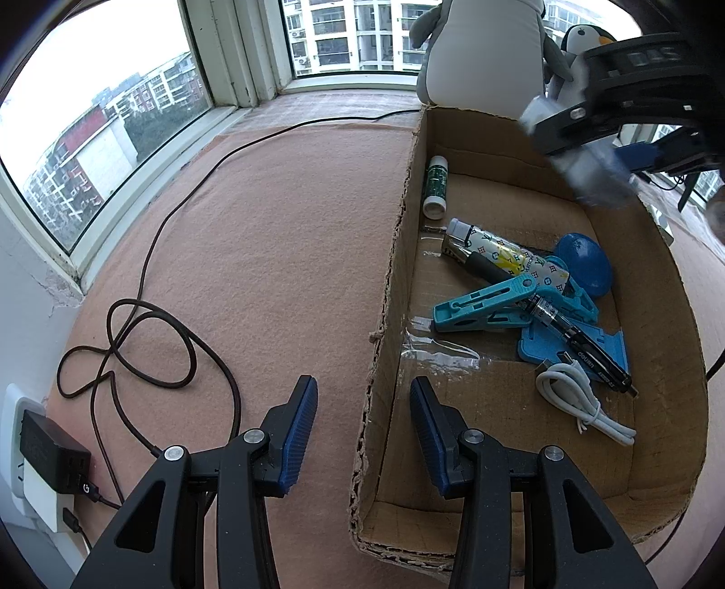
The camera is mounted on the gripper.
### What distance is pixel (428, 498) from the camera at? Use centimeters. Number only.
10.4

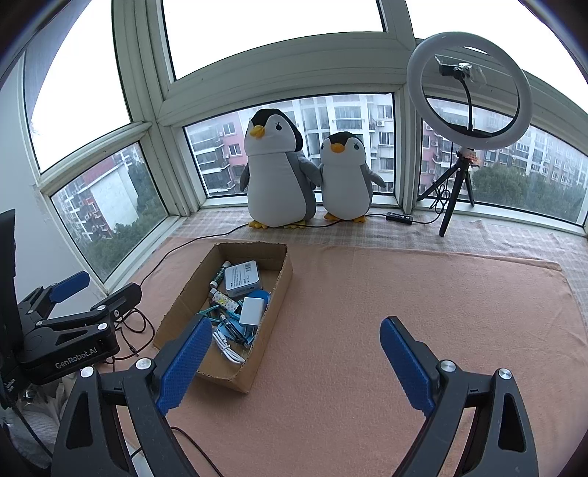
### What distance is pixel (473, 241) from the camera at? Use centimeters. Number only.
42.6

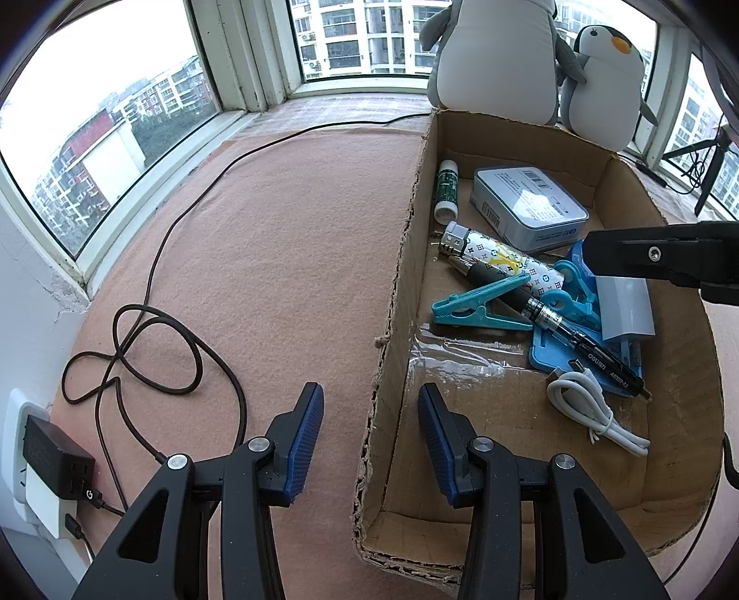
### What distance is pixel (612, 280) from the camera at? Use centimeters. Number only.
11.5

